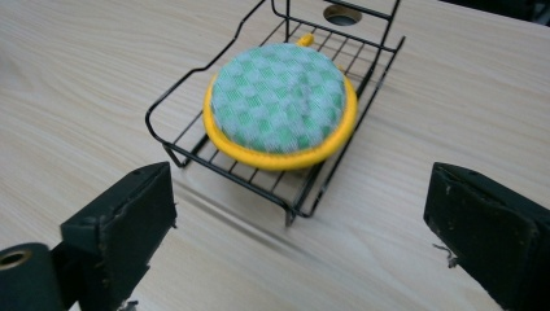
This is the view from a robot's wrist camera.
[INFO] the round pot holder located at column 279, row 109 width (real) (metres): 0.118
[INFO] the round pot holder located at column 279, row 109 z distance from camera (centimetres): 19.6
